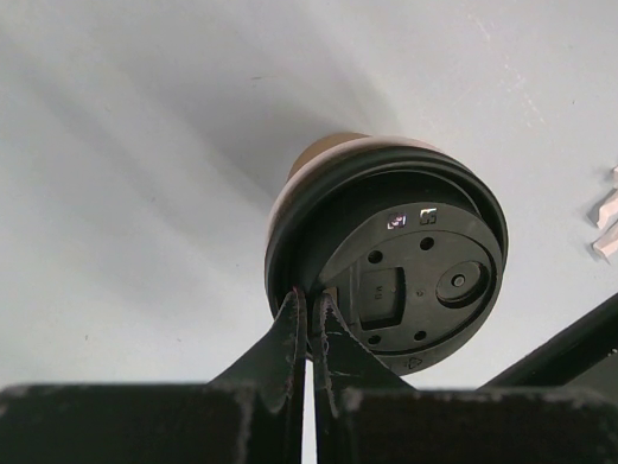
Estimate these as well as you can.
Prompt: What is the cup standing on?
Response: The cup is standing on a plain, pale surface.

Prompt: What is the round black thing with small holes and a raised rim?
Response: A disposable cup lid

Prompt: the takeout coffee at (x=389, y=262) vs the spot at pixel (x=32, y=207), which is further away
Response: the spot at pixel (x=32, y=207)

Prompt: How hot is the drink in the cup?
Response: Can't tell from the photo

